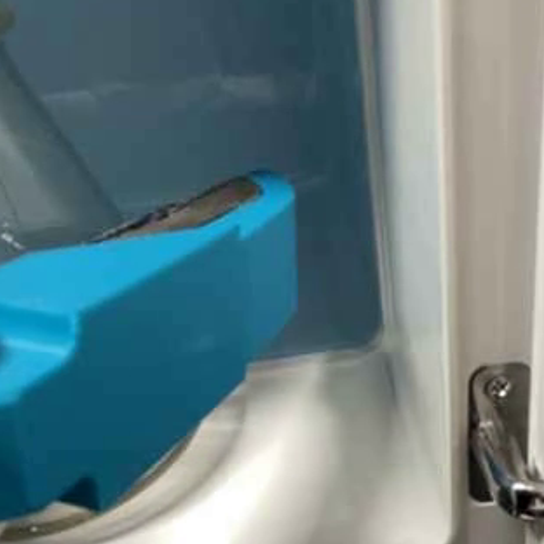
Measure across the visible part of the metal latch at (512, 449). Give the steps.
True size ≈ 2.9 cm
Edge pixels: (486, 366), (535, 520)
Size in the image = sqrt((535 - 486)^2 + (520 - 366)^2) = 162 px
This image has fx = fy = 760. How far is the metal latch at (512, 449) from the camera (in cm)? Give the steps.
Distance from the camera = focal length * true size / size in the image = 760 * 2.9 / 162 = 13.6 cm
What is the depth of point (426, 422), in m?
0.169
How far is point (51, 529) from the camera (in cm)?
18.0
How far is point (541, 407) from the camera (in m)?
0.132
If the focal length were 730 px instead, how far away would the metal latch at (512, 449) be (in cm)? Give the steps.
Distance from the camera = focal length * true size / size in the image = 730 * 2.9 / 162 = 13.1 cm
